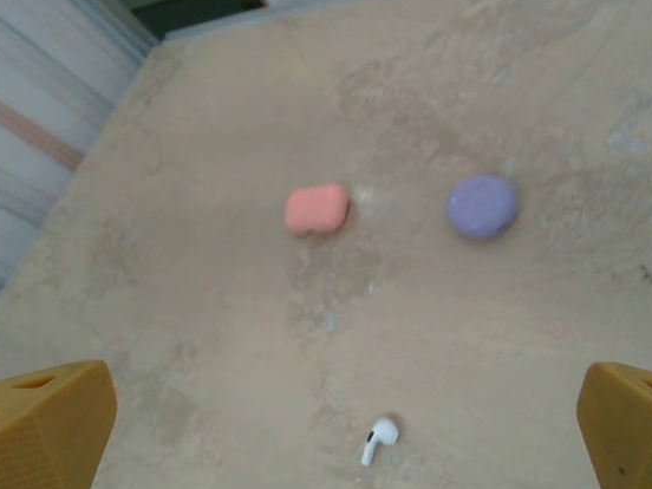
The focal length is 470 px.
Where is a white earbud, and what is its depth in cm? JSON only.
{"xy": [385, 434], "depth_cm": 29.4}
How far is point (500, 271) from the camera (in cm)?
32.1
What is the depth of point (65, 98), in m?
0.76
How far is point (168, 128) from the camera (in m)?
0.65
